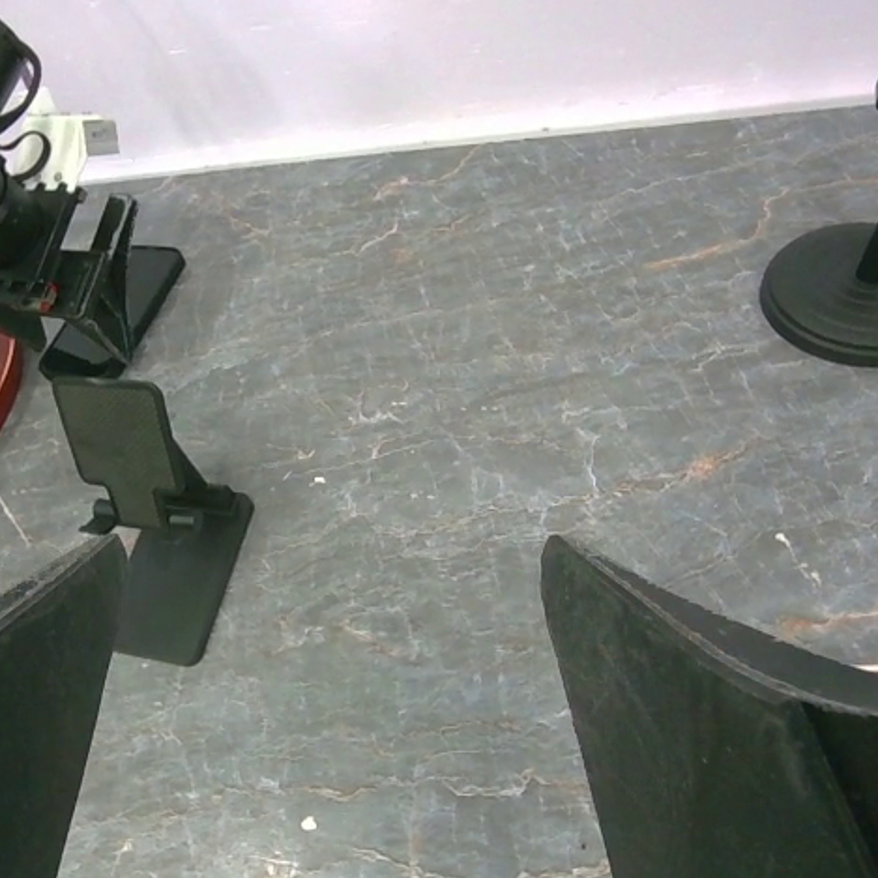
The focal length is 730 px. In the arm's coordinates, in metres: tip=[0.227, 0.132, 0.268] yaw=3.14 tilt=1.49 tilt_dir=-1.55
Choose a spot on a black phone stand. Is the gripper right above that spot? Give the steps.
Black phone stand: at (854, 291)
Going straight down, the gripper lands at: (469, 795)
Offset right in the image ≈ 0.267 m
Offset up in the image ≈ 0.264 m
Image right, in the arm's axes = (cos(yaw), sin(yaw)) = (cos(3.14), sin(3.14)) = (-1.000, 0.002)
Image up, in the arm's axes = (-sin(yaw), cos(yaw)) = (-0.002, -1.000)
Move = offset right * image right + offset up * image up = 0.267 * (-1.000, 0.002) + 0.264 * (-0.002, -1.000) = (-0.268, -0.263) m
Goal = tip + move = (0.227, 0.132) + (-0.268, -0.263) = (-0.041, -0.131) m
Length of the move = sqrt((-0.268)^2 + (-0.263)^2) = 0.375 m
Lined up (within 0.02 m)? 0.375 >= 0.02, so no
